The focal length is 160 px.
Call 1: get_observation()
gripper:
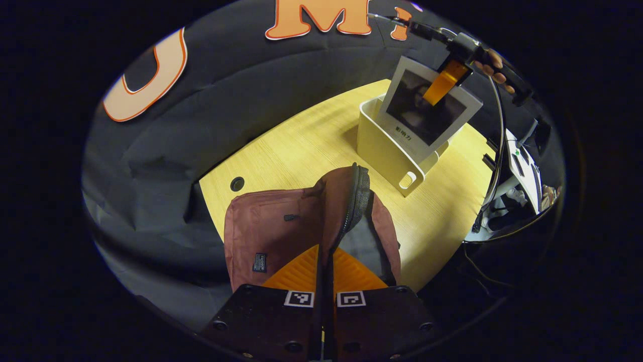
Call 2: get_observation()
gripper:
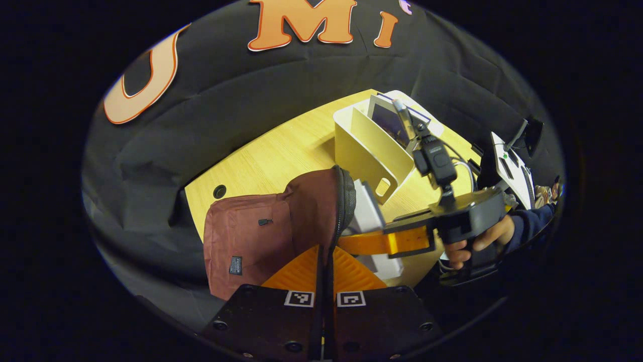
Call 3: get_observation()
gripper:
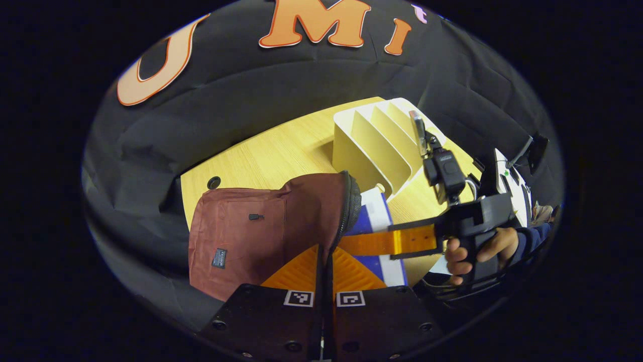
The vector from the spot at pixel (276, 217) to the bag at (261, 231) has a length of 5cm.
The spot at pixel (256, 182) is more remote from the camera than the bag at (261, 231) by 14cm.
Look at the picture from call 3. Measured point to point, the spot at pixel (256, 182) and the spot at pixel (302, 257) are 37cm apart.
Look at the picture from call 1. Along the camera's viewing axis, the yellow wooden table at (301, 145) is 50cm out.
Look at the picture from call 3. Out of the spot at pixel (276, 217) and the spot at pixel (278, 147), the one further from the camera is the spot at pixel (278, 147).
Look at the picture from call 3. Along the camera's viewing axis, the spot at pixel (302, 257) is 12cm out.
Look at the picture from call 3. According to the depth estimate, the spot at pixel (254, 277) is 24cm from the camera.
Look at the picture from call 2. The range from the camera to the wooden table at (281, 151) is 52cm.
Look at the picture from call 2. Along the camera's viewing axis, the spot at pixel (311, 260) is 11cm out.
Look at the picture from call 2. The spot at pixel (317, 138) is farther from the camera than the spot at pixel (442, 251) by 22cm.
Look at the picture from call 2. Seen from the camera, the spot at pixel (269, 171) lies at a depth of 48cm.
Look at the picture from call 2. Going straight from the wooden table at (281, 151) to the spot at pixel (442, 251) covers 63cm.
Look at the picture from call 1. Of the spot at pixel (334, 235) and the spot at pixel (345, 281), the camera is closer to the spot at pixel (345, 281).
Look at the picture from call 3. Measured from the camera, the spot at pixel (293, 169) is 47cm away.
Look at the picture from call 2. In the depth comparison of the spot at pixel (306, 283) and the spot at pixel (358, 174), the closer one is the spot at pixel (306, 283).
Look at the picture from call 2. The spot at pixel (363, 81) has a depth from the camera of 58cm.
